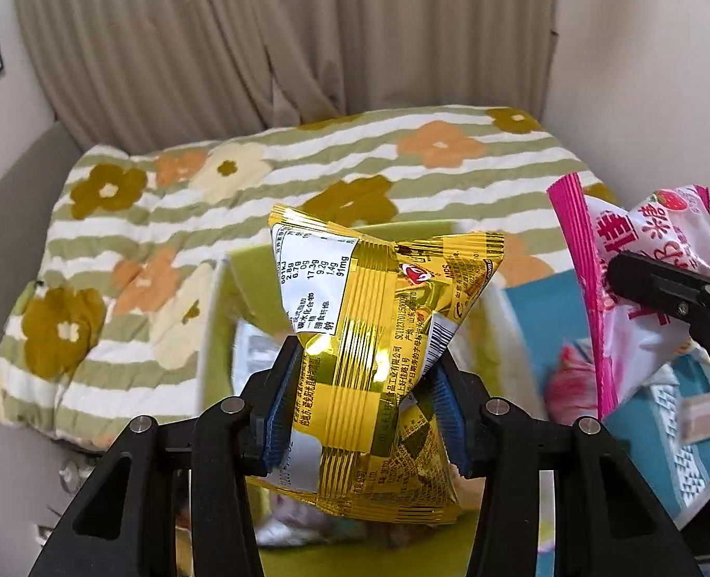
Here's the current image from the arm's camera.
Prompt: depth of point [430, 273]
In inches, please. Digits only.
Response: 3.9

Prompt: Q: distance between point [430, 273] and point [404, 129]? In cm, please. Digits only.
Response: 105.6

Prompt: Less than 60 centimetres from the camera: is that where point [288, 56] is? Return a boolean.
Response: False

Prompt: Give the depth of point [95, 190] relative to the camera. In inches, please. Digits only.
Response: 30.3

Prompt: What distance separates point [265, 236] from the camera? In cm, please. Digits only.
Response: 76.6

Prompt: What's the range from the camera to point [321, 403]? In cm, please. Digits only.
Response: 8.9

